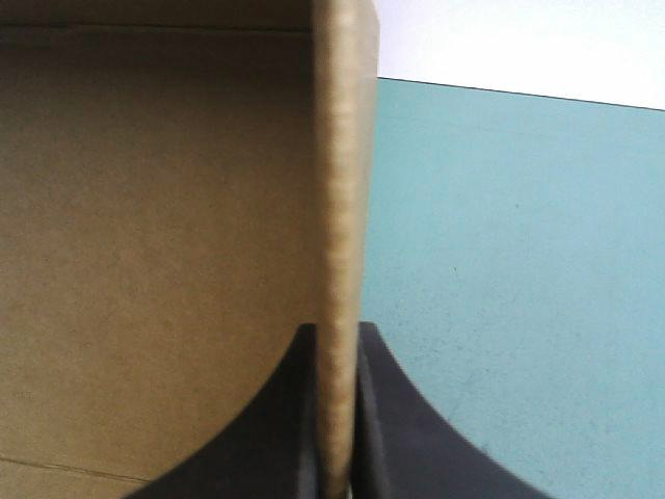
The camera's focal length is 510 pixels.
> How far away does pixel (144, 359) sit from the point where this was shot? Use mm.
about 198 mm
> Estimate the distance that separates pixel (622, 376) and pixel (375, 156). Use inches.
about 11.3 in
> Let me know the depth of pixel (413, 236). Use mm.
about 473 mm
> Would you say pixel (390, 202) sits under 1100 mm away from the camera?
yes
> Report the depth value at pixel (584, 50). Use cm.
about 53.4 cm
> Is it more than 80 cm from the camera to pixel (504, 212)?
no
